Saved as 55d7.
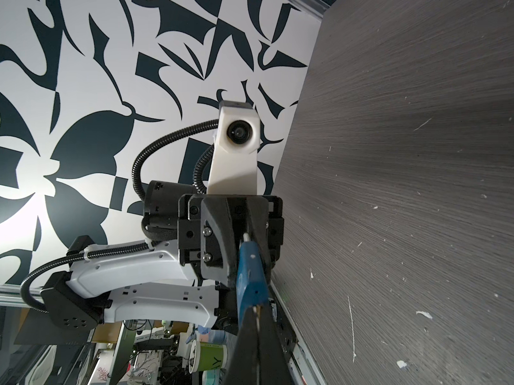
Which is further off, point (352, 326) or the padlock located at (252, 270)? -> Probably point (352, 326).
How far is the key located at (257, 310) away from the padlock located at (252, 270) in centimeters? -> Estimated: 2 centimetres.
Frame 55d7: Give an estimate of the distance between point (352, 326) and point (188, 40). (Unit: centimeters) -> Estimated: 74 centimetres.
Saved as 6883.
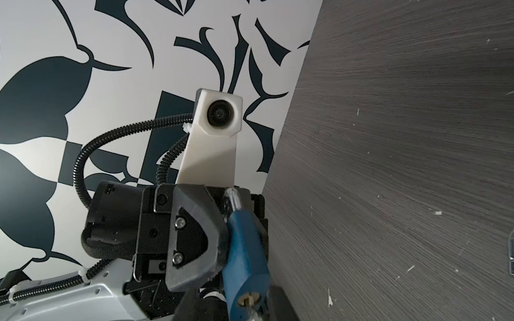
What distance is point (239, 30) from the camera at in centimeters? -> Around 62 centimetres.
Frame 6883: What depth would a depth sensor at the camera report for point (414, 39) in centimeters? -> It's roughly 34 centimetres from the lens.
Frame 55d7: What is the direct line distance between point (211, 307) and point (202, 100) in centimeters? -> Around 53 centimetres, point to point.
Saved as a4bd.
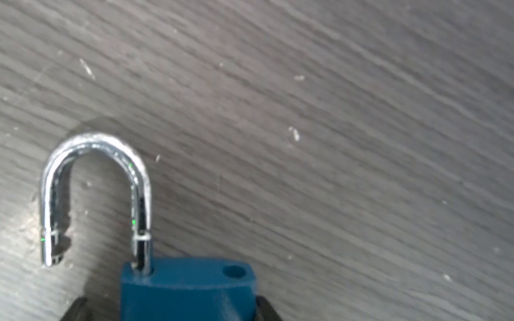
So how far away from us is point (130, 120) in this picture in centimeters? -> 8 centimetres.
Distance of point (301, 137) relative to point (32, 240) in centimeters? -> 8 centimetres or so.
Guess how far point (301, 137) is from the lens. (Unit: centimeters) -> Roughly 10 centimetres.
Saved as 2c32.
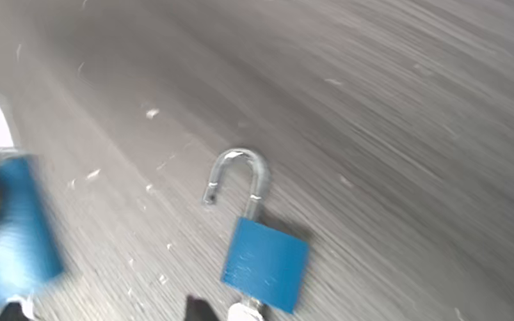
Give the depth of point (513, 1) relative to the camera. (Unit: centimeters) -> I'd say 27 centimetres.
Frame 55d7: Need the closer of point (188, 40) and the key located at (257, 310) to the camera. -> Closer: the key located at (257, 310)
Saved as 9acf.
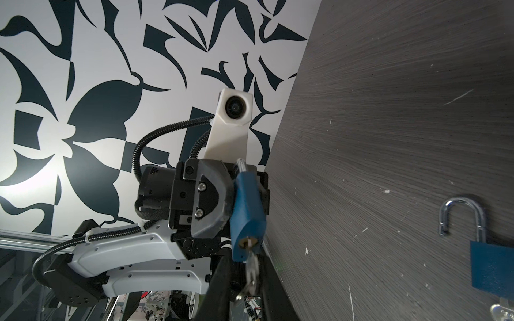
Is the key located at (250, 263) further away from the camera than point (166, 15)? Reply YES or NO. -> NO
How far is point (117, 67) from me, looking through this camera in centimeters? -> Roughly 52 centimetres from the viewpoint.
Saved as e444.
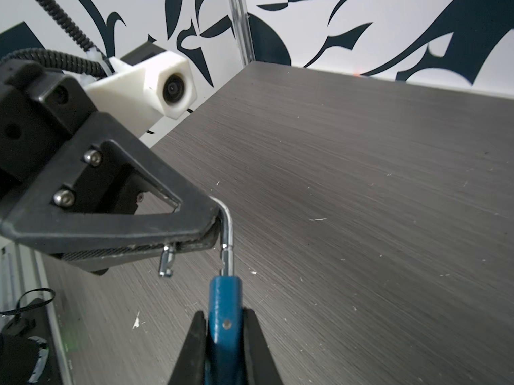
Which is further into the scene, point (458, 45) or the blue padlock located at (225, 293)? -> It's point (458, 45).
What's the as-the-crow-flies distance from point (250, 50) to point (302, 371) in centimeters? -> I'd say 76 centimetres.
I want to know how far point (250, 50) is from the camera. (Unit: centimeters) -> It's roughly 71 centimetres from the lens.
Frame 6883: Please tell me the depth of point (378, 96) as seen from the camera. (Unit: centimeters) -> I'd estimate 37 centimetres.
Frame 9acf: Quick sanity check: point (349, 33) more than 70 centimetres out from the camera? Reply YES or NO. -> NO
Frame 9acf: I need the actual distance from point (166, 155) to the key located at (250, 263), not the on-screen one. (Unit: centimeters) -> Looks like 60 centimetres.
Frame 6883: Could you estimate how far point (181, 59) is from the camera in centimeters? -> I'd estimate 60 centimetres.
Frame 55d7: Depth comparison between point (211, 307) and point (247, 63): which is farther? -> Point (247, 63) is more distant.
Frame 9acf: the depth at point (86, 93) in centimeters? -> Roughly 52 centimetres.
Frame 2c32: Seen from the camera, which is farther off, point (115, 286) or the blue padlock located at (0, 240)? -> Point (115, 286) is further away.
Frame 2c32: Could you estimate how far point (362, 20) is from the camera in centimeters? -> Estimated at 28 centimetres.
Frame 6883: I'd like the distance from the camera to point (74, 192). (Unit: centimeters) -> 60 centimetres or so.
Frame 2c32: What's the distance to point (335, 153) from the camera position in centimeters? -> Approximately 27 centimetres.
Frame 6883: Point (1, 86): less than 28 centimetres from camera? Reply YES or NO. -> NO
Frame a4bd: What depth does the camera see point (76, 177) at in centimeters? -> Maybe 8 centimetres.
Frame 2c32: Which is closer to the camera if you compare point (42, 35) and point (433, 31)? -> Point (433, 31), by the look of it.
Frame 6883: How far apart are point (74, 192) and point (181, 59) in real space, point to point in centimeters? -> ~38 centimetres
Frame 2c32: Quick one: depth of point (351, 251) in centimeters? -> Around 26 centimetres.
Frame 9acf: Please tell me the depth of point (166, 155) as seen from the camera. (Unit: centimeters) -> Estimated at 62 centimetres.
